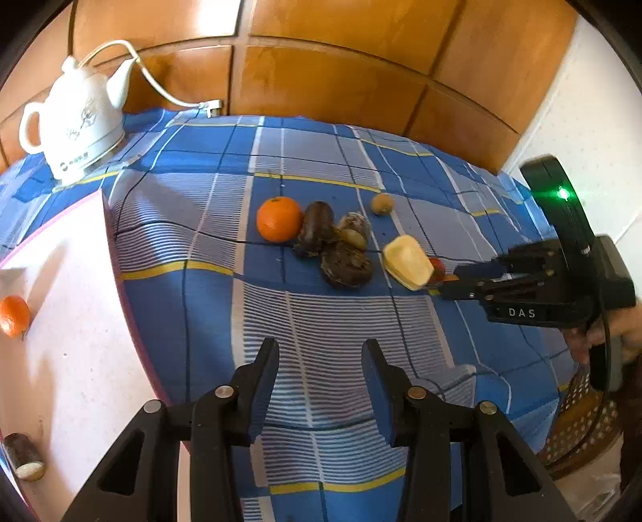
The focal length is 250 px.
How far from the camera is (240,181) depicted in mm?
255

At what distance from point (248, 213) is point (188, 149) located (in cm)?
16.0

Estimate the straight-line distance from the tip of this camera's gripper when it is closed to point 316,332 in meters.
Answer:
0.048

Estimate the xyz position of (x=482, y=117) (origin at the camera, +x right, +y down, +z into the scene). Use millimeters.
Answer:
(414, -412, 418)

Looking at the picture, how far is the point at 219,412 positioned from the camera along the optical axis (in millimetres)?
65

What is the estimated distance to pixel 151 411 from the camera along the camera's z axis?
0.197 ft

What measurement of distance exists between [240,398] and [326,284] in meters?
0.140

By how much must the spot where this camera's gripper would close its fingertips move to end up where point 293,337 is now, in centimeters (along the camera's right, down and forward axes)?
(-1.6, 0.4, 2.9)

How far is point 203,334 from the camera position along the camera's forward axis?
0.144 m

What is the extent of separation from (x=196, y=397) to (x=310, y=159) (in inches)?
12.27

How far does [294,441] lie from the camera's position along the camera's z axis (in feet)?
0.406

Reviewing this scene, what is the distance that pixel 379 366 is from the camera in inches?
3.64

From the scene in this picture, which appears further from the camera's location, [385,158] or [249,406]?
[385,158]

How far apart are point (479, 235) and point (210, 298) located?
14.53 inches

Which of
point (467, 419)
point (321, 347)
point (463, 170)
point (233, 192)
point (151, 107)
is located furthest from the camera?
point (463, 170)

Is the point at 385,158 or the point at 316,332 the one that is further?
the point at 385,158

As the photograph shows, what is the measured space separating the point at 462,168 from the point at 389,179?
29.9 cm

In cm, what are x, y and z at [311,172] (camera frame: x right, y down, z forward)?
(-1.0, -13.8, 29.5)

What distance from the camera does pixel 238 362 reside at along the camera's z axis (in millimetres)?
134

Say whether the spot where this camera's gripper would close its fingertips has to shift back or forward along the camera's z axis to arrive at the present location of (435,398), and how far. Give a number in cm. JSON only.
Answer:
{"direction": "back", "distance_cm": 5.9}

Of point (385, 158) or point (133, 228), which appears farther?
point (385, 158)

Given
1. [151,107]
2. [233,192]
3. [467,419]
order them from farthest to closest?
[151,107], [233,192], [467,419]

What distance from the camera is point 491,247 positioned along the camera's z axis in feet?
1.018

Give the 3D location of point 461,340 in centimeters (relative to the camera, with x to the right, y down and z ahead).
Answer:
(13.6, 5.8, 20.2)

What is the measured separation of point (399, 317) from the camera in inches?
7.99

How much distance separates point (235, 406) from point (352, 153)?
0.379 m

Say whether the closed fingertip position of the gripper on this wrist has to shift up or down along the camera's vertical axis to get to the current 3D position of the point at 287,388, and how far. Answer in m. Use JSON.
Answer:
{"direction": "down", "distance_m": 0.026}
